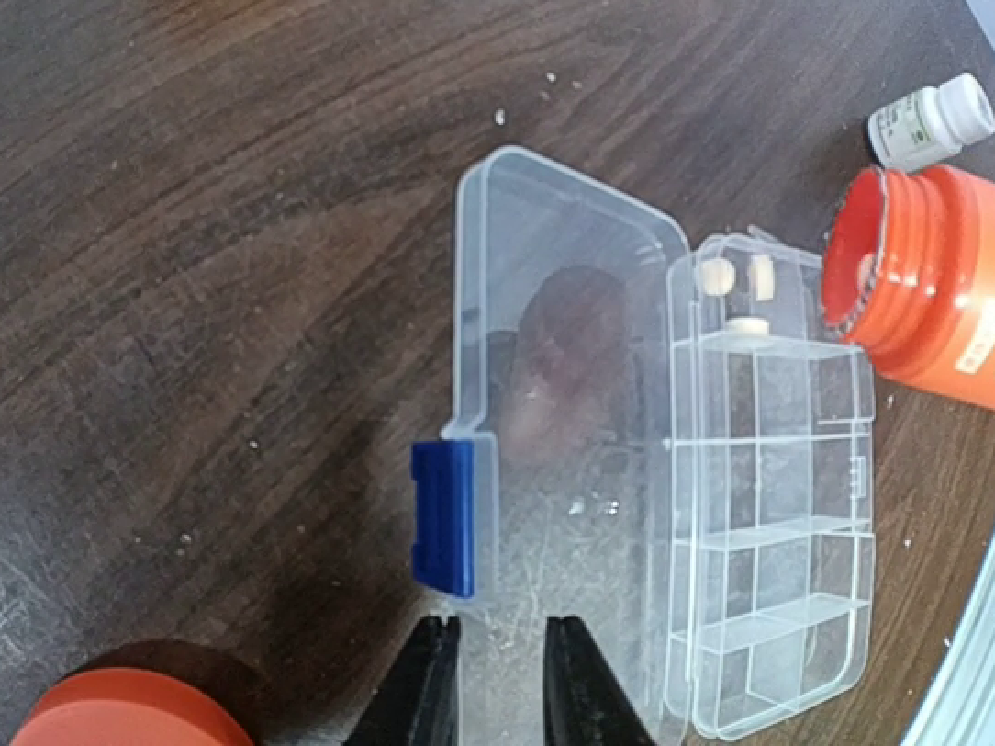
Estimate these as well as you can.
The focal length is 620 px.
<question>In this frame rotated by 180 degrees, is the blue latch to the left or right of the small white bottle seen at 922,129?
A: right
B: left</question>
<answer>A</answer>
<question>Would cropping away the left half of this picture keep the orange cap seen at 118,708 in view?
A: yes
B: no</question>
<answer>B</answer>
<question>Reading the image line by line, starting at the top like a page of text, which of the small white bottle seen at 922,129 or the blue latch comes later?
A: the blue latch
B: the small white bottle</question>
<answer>A</answer>
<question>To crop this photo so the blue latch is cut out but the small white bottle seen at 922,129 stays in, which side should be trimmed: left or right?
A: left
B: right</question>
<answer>A</answer>
